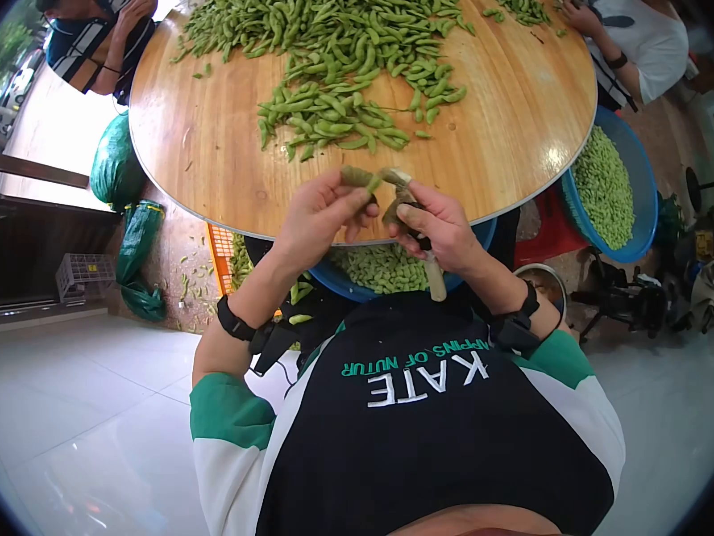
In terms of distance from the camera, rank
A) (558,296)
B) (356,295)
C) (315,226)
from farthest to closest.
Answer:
(558,296)
(356,295)
(315,226)

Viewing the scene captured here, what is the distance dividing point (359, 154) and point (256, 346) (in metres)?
0.289

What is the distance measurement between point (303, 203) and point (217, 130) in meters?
0.283

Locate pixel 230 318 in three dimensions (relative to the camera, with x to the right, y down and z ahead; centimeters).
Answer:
(-14.5, 5.9, 28.9)

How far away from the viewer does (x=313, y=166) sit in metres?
0.371

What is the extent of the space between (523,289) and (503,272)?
0.045 meters

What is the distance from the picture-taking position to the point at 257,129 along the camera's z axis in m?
0.375

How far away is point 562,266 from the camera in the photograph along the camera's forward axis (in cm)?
106.1

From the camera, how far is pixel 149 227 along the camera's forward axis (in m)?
1.185

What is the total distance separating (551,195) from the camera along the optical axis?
615 mm

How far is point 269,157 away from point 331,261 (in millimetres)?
266

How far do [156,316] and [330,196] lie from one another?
1364 mm

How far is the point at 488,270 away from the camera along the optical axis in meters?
0.290

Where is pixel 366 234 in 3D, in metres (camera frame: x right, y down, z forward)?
(0.013, -0.045, 0.364)

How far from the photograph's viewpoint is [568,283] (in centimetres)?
105.7

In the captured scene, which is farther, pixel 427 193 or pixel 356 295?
pixel 356 295

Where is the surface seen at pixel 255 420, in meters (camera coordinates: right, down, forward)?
(-0.102, 0.157, 0.235)

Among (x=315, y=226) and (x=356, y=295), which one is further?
(x=356, y=295)

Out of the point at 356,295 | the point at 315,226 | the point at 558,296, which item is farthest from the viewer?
the point at 558,296

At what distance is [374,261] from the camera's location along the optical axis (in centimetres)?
52.7

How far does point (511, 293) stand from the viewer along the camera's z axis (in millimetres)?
299

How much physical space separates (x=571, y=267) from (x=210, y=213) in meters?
1.478
